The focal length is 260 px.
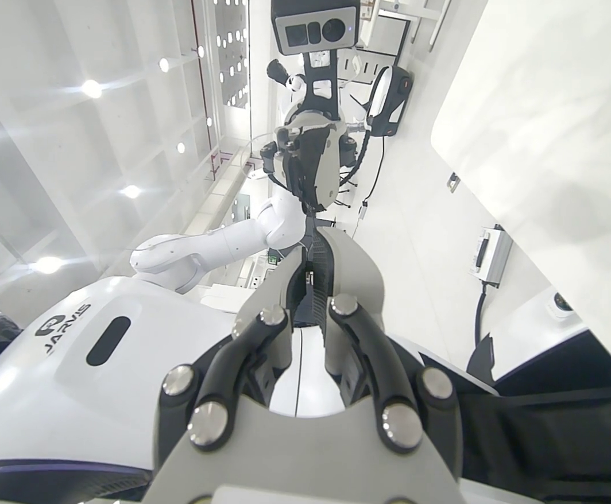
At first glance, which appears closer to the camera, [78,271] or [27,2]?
[27,2]

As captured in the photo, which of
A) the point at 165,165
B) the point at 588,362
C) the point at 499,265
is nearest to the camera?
the point at 588,362

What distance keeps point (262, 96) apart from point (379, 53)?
494.3 cm

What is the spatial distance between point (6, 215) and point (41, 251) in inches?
27.67

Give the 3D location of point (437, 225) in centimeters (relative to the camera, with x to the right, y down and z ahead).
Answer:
(92.0, -19.0, 175.5)

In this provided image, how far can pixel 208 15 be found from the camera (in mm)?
5978

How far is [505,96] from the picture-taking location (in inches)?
15.05

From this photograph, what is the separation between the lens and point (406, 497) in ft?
0.169

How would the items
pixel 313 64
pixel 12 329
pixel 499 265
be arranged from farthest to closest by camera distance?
pixel 499 265
pixel 12 329
pixel 313 64

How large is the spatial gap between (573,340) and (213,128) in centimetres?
845.6

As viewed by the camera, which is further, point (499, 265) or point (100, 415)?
point (499, 265)

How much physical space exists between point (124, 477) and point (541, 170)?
0.635 meters

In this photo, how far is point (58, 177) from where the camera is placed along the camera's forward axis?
4113 mm

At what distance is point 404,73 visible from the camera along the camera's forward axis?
237.9 centimetres

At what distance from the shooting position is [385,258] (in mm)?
2667

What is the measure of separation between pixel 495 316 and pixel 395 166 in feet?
6.419

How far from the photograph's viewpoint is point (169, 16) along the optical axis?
536.3cm

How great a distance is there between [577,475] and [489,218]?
108.1 centimetres

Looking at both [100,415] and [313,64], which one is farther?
[100,415]

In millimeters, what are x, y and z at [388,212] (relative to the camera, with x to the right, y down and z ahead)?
(905, -434, 2753)

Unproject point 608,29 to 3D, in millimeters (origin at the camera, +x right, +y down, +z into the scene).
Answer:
(315, -232, 249)

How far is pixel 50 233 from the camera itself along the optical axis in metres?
4.259

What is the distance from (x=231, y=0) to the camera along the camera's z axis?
582.2cm
